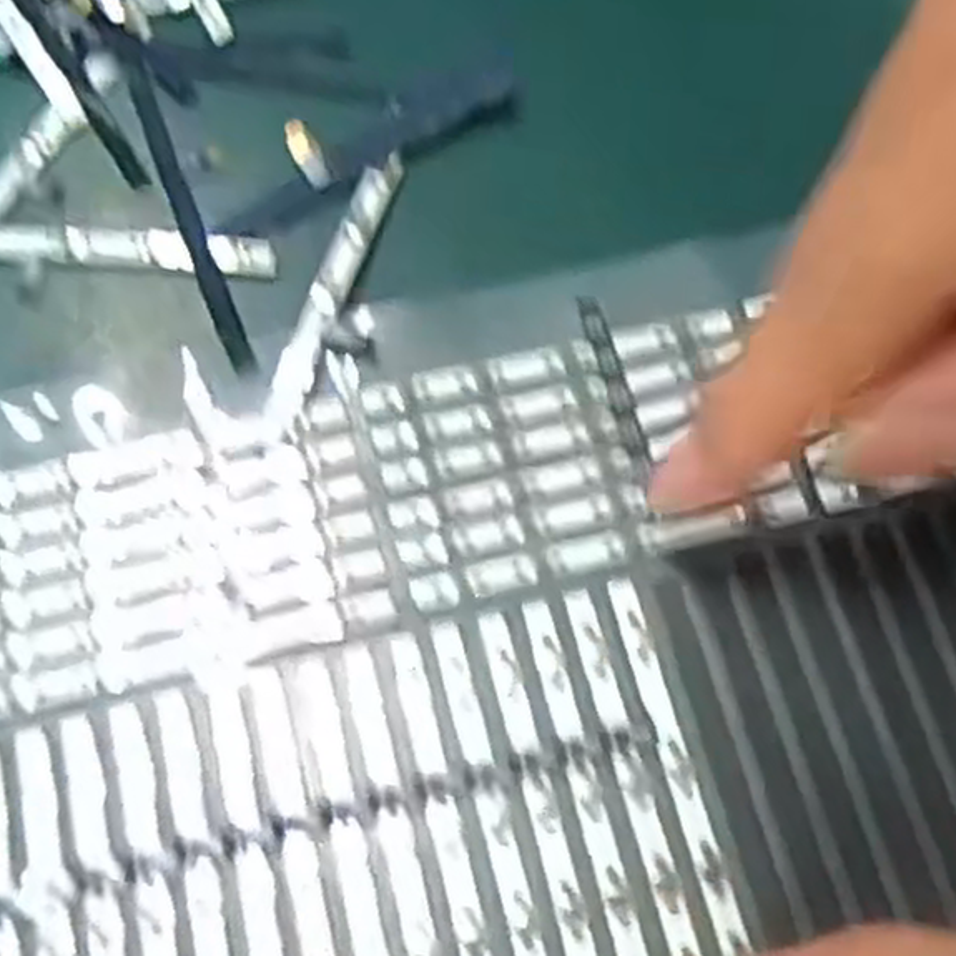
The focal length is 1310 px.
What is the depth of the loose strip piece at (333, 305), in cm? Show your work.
Endpoints: (393, 152), (271, 437)
Real size ≈ 5.0 cm
Size in the image = √((393 − 271)² + (437 − 152)²) = 310 px
Distance from the camera = focal length × real size ÷ size in the image = 1310 × 5.0 ÷ 310 = 21.1 cm
